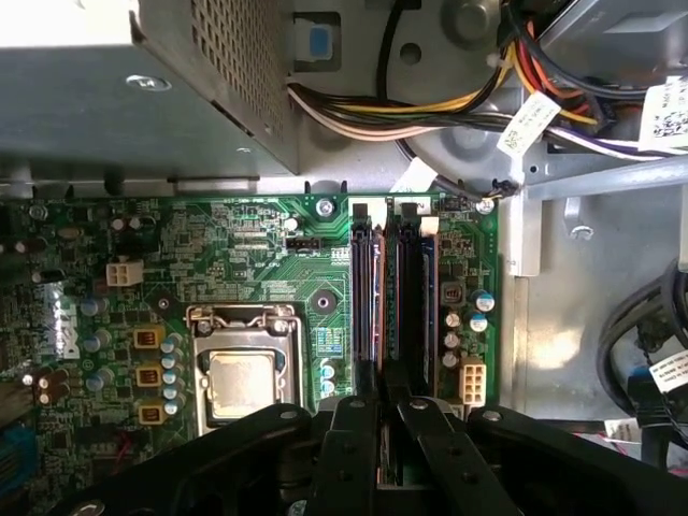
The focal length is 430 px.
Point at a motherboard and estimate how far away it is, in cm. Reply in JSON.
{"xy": [163, 317], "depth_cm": 19.8}
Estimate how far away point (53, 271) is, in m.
0.20
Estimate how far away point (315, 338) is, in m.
0.20
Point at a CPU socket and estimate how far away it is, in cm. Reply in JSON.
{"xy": [247, 344], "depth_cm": 19.5}
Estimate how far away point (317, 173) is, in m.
0.20
